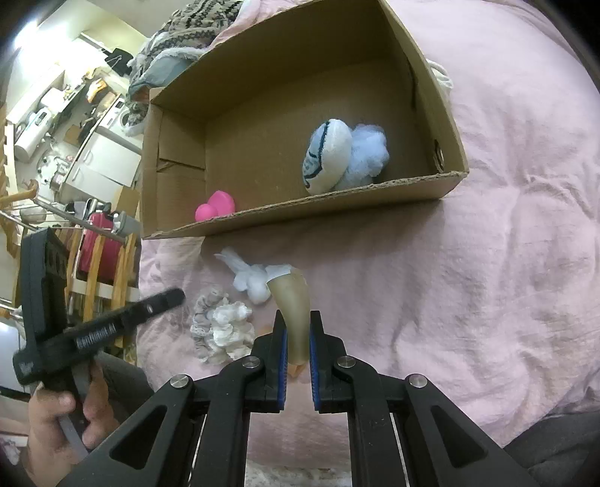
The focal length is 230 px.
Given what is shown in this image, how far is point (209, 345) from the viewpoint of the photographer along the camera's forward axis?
0.203 meters

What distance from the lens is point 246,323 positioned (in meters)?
0.203

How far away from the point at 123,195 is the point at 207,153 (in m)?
2.116

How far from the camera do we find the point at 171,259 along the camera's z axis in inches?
11.48

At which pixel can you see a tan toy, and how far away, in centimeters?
(293, 303), 11.7 centimeters

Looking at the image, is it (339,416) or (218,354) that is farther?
(218,354)

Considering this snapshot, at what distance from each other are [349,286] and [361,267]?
0.018 metres

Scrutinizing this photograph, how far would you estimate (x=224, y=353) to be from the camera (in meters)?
0.201

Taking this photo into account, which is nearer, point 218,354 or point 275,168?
point 218,354

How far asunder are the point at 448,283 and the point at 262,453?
0.195m

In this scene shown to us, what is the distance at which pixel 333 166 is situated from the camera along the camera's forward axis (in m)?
0.143

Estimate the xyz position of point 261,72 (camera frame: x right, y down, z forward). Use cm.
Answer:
(-4.1, -21.3, 19.6)

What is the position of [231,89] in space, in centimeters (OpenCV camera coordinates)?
(-8.3, -21.0, 22.0)

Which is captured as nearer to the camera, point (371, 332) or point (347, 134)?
point (347, 134)

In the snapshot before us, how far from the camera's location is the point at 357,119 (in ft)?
0.642

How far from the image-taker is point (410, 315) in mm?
144

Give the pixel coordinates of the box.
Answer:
(300, 209)

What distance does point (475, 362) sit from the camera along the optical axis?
104 mm

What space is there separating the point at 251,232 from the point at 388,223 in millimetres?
140
